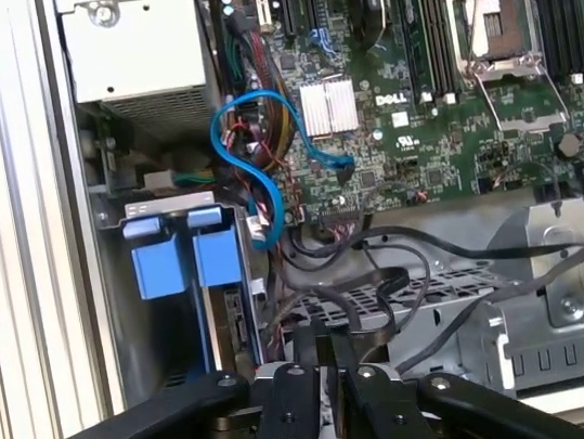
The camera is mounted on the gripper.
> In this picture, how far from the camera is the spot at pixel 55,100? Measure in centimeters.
Around 20 cm.
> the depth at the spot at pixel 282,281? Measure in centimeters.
Around 36 cm.
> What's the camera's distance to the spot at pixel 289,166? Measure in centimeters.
Around 36 cm.
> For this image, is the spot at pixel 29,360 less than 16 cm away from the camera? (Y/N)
N.
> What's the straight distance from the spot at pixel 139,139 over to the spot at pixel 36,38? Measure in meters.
Around 0.18 m.
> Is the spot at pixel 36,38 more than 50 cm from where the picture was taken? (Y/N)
N.
